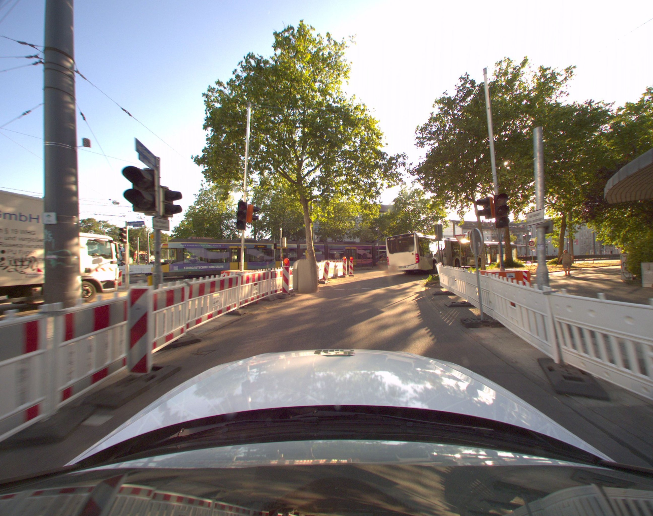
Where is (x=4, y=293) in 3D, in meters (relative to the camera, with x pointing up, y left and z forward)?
(-1.07, 9.54, 7.15)

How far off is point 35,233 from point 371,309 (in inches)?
398

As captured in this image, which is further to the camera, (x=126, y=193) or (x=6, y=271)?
(x=6, y=271)

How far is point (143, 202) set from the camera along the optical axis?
4.37 m

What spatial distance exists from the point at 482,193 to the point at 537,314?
43.7 feet

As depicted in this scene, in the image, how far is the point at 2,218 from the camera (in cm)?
649

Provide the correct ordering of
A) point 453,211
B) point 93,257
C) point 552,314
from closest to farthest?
point 552,314, point 93,257, point 453,211

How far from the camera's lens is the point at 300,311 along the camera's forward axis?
23.3 ft

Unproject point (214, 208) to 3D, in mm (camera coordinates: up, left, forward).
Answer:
(9764, 24045, 50525)

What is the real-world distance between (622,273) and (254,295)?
15504 millimetres

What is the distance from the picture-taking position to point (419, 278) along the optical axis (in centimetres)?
1668

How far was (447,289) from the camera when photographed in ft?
32.3

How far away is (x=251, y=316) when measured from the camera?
624 cm

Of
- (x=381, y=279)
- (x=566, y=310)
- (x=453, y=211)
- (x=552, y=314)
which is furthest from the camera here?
(x=453, y=211)

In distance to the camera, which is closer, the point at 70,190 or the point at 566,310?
the point at 566,310

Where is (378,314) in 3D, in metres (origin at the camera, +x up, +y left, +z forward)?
(-1.57, -1.31, 6.69)

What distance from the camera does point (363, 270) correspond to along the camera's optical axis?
2466 cm

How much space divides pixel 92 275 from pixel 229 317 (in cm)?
662

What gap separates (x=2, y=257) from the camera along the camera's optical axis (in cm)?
650

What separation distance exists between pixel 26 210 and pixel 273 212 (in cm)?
3714

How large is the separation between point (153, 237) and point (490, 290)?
23.0ft

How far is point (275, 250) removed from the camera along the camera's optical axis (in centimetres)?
2252

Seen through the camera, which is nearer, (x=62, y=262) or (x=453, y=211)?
(x=62, y=262)
